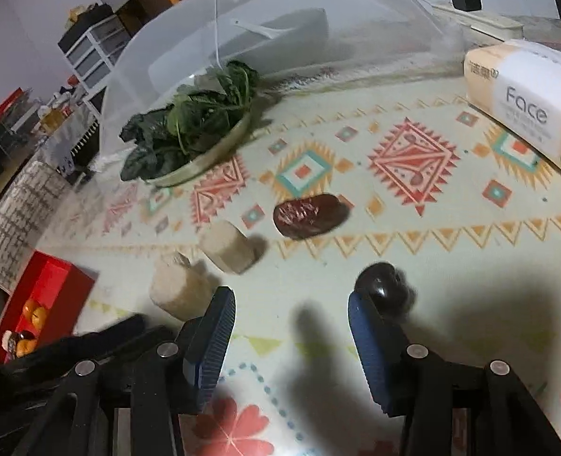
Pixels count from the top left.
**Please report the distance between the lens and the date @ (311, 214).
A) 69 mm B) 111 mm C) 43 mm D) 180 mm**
D

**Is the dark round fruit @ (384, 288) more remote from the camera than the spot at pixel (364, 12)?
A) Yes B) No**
B

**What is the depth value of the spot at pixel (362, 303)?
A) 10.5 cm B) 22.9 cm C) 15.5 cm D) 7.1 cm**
A

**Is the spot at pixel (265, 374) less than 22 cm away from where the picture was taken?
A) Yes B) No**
A

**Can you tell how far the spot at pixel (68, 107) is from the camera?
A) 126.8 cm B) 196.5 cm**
A

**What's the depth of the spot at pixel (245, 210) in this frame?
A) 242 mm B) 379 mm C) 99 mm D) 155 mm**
A

